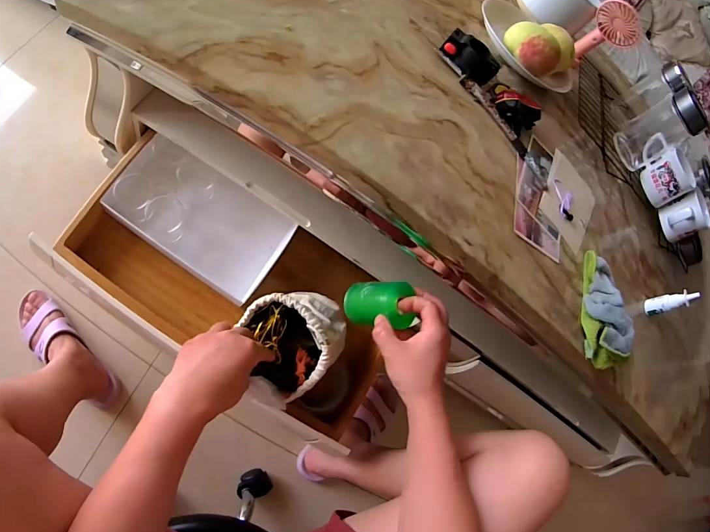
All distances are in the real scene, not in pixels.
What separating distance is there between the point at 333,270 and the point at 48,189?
583mm

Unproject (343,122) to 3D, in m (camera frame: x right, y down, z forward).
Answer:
(-0.007, -0.133, 0.357)

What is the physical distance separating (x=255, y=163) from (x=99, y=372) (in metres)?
0.425

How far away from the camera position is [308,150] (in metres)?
0.361

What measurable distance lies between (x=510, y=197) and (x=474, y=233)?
0.263ft

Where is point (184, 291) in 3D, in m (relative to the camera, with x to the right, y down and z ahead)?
(-0.250, 0.039, 0.554)

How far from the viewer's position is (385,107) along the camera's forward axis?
0.384 m

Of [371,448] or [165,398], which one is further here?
[371,448]

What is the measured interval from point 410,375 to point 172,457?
0.250 metres

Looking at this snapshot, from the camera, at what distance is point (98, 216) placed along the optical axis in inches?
19.35

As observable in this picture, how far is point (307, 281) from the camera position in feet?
2.029

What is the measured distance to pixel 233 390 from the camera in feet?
1.131

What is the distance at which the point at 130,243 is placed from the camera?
20.79 inches

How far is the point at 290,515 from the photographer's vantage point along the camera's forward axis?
0.680 metres

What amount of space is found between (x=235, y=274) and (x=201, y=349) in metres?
0.244

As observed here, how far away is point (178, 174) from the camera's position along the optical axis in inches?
21.05

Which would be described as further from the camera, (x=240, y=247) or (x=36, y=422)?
(x=240, y=247)

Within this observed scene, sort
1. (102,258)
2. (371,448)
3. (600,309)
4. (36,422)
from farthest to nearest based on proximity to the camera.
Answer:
1. (371,448)
2. (102,258)
3. (600,309)
4. (36,422)

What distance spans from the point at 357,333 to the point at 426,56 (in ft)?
1.300

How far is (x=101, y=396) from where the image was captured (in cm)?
54.9

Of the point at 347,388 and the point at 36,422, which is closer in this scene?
the point at 36,422

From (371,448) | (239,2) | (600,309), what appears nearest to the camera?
(239,2)

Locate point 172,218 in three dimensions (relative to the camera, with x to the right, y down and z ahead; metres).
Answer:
(-0.263, -0.070, 0.535)
